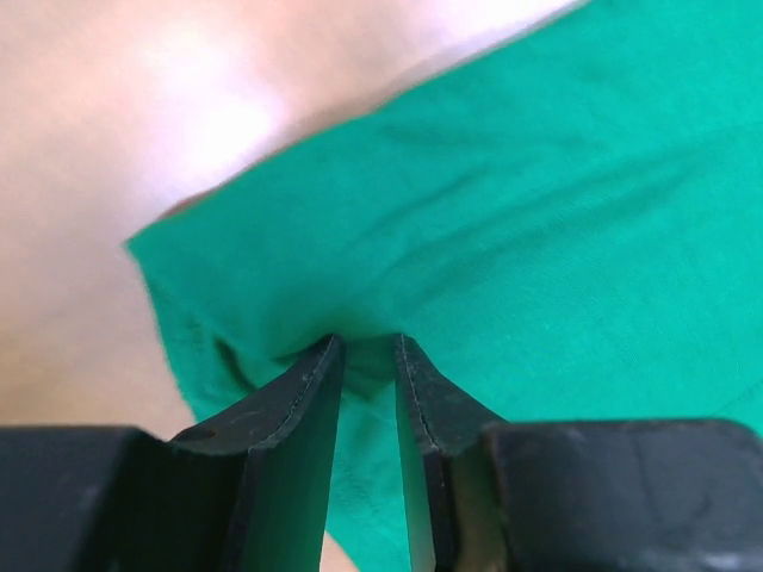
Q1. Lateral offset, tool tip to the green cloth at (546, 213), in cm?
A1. Something like 5.4 cm to the right.

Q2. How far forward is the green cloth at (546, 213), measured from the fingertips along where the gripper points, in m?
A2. 0.025 m in the pointing direction.

